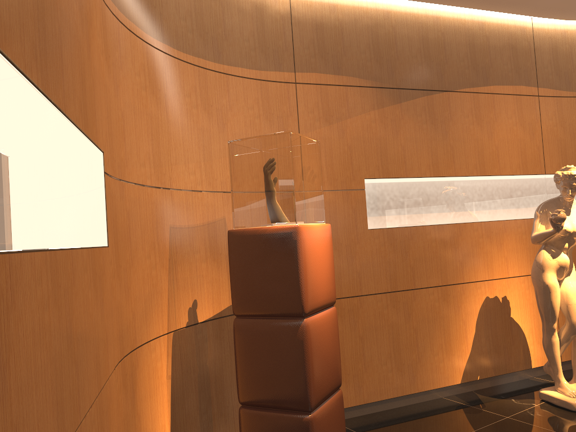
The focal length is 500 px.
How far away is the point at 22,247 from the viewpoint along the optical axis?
1.07 meters

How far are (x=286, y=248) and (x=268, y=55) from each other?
1.76 m

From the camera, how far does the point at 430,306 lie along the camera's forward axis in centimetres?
413

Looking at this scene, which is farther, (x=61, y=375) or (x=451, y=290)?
(x=451, y=290)

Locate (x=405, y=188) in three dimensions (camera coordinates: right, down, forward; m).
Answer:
(0.97, -0.23, 4.12)

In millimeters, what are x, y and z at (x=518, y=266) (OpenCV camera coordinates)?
(2083, 459, 4500)

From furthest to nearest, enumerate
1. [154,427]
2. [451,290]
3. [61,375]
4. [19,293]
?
[451,290] > [154,427] > [61,375] > [19,293]

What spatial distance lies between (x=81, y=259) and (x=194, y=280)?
1.54 meters

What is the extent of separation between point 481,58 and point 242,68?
2293 mm

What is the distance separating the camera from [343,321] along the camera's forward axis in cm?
383

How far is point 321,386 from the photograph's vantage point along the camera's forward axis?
2.66m

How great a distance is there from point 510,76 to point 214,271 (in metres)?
3.31

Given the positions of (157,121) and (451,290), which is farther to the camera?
(451,290)

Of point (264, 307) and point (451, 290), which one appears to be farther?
point (451, 290)

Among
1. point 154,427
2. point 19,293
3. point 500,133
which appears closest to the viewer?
point 19,293

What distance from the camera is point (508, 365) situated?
4.39m

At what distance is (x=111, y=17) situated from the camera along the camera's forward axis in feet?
8.03

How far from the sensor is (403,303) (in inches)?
159

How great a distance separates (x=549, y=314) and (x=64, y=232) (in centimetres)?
369

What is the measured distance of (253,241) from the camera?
8.85 ft

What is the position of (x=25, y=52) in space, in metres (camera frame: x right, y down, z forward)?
(-0.61, -0.38, 1.15)

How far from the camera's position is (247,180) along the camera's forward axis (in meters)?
2.77

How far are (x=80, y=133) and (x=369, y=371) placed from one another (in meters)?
2.96
